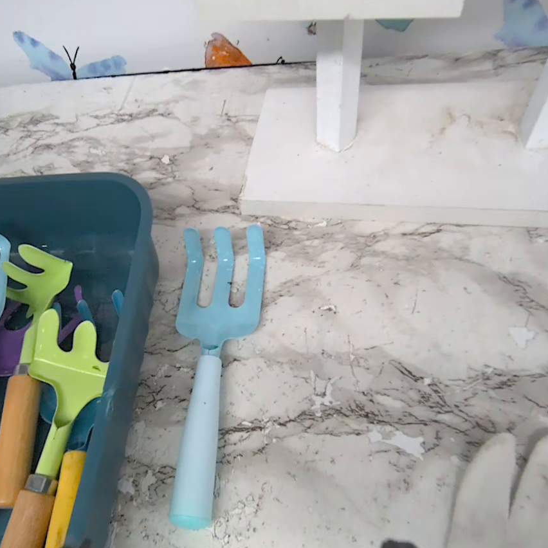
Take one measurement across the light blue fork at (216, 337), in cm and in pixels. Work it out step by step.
Physical span: about 20.2 cm
Edge pixels: (200, 529), (226, 229)
Span in the image = sqrt((226 - 200)^2 + (529 - 229)^2) = 301 px
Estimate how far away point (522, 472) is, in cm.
24.7
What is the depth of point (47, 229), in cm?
36.9
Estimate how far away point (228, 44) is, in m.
0.504
